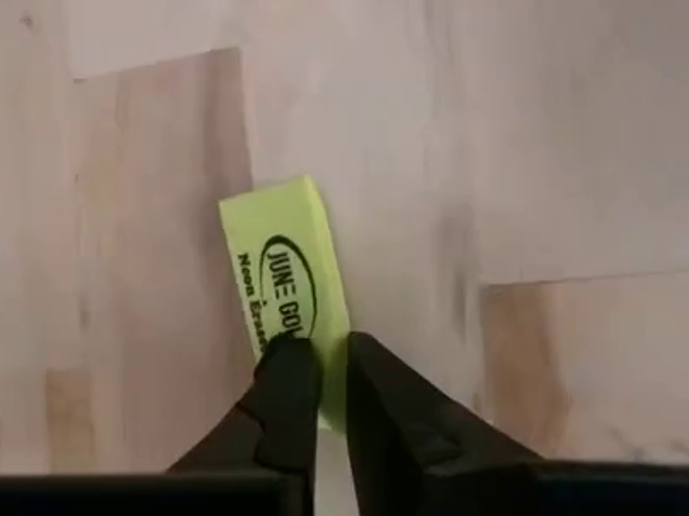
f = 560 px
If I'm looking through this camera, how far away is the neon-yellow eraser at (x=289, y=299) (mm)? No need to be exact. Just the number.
108
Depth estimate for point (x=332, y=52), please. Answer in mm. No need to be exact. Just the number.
117
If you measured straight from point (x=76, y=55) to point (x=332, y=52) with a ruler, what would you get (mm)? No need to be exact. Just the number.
62
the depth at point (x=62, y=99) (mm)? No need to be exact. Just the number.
125
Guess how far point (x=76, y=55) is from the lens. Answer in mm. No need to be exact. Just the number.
125
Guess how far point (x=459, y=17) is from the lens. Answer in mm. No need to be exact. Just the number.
114
